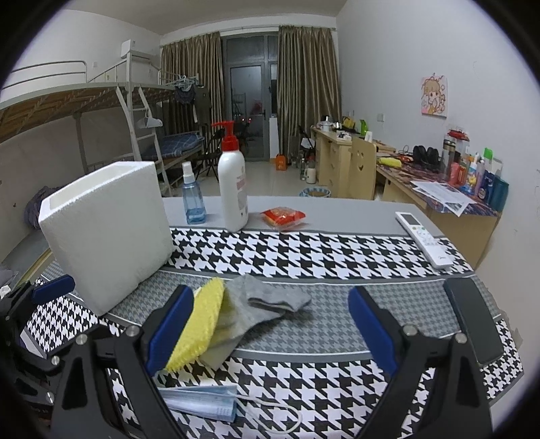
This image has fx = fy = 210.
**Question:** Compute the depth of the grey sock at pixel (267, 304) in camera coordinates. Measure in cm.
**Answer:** 21.3 cm.

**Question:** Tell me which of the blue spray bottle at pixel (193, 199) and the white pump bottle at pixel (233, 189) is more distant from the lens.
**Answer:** The blue spray bottle.

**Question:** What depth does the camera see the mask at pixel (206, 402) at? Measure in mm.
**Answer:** 123 mm.

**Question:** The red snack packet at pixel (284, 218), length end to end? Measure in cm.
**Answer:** 7.6 cm.

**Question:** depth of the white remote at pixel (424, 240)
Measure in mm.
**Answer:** 315 mm.

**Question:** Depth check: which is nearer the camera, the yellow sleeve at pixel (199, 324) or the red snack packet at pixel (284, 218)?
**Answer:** The yellow sleeve.

